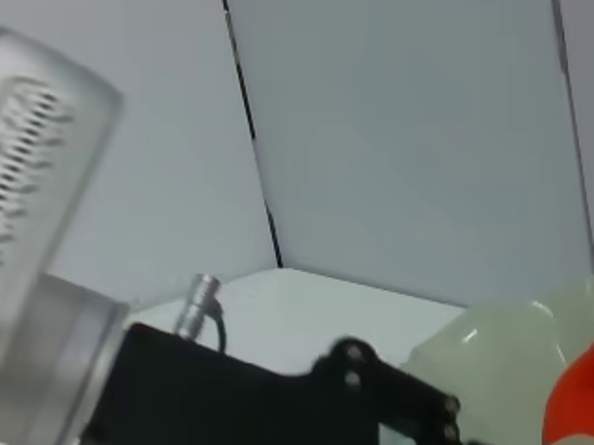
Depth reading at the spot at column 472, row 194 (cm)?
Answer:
I'd estimate 74.1cm.
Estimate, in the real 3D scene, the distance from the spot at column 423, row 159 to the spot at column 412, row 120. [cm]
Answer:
About 2.8cm, straight-line.
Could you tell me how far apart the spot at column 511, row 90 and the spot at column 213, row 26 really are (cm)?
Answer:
35.4cm
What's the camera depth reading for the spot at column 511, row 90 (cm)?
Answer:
Roughly 67.5cm.
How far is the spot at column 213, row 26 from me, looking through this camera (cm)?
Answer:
Looks like 95.5cm.
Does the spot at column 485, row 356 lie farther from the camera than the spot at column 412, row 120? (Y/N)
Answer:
N
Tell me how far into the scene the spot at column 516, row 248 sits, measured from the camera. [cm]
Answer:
71.8cm from the camera.
